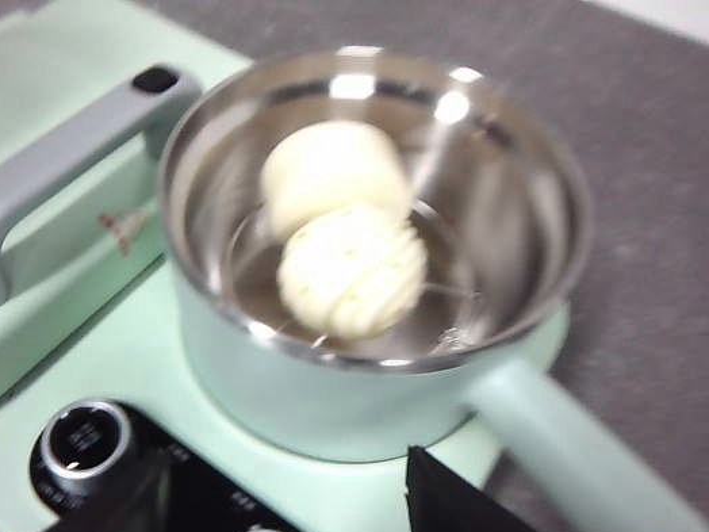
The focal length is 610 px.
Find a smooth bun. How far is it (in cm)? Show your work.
Position in the image: (330, 168)
Edges: (260, 190), (398, 157)
Size in the image = √((398 − 260)² + (190 − 157)²) = 142 px
Actual size ≈ 6.2 cm
Depth = focal length × actual size ÷ size in the image = 610 × 6.2 ÷ 142 = 26.6 cm
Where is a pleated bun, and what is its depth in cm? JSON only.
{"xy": [353, 268], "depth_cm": 22.3}
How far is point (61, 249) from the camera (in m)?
0.260
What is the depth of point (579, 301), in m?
0.377
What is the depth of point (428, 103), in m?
0.264
